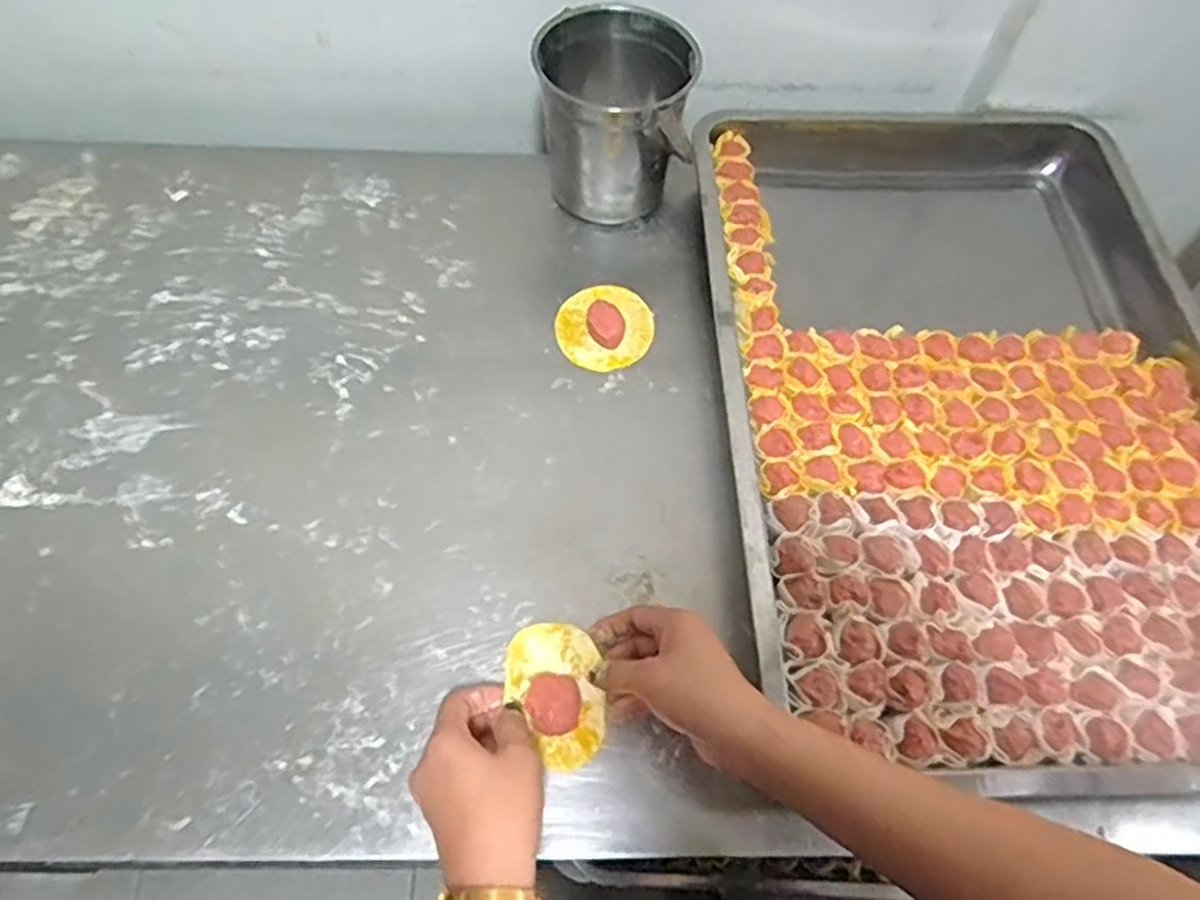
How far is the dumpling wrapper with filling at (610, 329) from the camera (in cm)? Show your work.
Opposite edges: (554, 329), (655, 329)
True span ≈ 8.5 cm
Apparent span = 655 − 554 = 101 px
Focal length ≈ 770 px
Depth = focal length × true span ÷ apparent span = 770 × 8.5 ÷ 101 = 64.8 cm
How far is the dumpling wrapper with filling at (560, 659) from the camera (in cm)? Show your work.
Opposite edges: (554, 622), (554, 773)
True span ≈ 9.6 cm
Apparent span = 773 − 622 = 151 px
Depth = focal length × true span ÷ apparent span = 770 × 9.6 ÷ 151 = 49.0 cm
